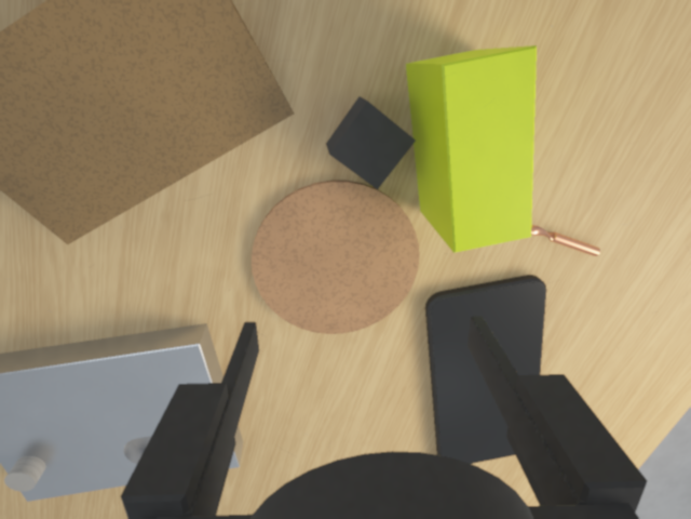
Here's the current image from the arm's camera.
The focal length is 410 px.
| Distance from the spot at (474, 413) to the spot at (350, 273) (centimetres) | 14.8 centimetres |
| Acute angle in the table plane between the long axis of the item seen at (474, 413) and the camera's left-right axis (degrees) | 81° |
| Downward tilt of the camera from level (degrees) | 64° |
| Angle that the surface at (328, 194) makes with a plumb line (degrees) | 90° |
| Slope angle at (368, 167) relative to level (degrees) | 0° |
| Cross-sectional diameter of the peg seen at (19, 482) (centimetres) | 1.7 centimetres |
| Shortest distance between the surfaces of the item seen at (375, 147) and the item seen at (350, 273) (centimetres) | 0.5 centimetres |
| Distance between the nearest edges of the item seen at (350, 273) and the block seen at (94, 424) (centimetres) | 4.0 centimetres |
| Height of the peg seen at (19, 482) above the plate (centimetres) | 1.2 centimetres |
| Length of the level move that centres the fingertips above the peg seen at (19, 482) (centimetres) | 23.6 centimetres |
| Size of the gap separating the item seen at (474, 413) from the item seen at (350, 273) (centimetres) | 1.5 centimetres |
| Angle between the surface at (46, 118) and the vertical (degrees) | 77° |
